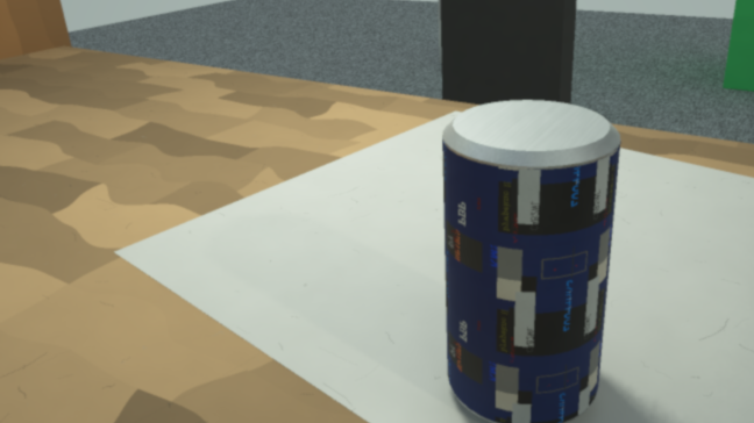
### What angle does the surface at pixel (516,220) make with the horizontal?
90°

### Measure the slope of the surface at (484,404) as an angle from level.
90°

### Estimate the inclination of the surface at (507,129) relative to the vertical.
90°

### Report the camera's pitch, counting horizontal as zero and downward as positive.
27°

